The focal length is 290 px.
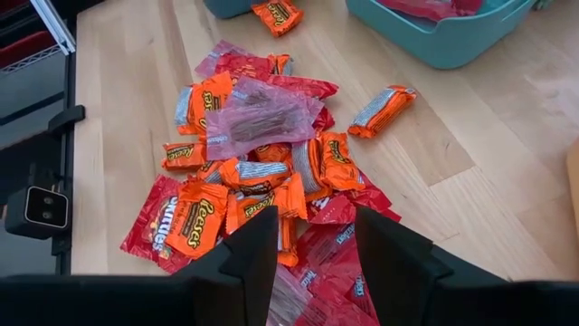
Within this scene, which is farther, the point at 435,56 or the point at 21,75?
the point at 21,75

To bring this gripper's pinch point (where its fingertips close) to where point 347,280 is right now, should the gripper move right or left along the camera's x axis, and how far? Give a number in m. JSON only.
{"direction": "right", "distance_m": 0.035}

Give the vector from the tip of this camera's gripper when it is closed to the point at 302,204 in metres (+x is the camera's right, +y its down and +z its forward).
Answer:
(-0.001, 0.015, 0.143)

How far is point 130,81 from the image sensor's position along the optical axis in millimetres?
427

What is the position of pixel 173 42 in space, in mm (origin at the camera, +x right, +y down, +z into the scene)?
(-181, -189, 446)

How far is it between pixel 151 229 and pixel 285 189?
0.140 metres

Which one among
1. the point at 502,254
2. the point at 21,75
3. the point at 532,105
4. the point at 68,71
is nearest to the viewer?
the point at 502,254

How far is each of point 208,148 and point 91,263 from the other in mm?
178

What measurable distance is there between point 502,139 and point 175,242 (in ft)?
1.039

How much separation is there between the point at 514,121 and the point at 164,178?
1.151ft

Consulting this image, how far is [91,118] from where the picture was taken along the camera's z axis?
0.412 meters

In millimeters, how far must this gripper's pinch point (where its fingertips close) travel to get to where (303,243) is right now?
162

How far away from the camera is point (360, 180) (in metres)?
0.260

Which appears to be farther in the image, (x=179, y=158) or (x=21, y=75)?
(x=21, y=75)

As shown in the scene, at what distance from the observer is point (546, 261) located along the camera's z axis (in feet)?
0.732

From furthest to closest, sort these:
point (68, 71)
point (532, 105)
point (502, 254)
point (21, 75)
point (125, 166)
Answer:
point (21, 75) > point (68, 71) > point (125, 166) > point (532, 105) > point (502, 254)

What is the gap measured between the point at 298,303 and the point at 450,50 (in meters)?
0.273

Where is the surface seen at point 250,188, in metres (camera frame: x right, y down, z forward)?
(-0.039, 0.022, 0.279)

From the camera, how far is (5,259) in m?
0.338

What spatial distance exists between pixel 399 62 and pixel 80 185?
1.357ft

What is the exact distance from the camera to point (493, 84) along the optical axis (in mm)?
296

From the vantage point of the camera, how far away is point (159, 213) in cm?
29.1

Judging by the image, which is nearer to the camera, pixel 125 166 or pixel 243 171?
pixel 243 171

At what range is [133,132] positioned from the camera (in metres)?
0.381

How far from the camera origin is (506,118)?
27.8cm

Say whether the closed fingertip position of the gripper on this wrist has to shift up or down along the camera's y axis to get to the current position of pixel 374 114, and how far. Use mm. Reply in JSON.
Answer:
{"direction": "up", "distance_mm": 69}

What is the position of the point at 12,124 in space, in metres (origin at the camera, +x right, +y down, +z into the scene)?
(-1.800, -0.265, 1.872)
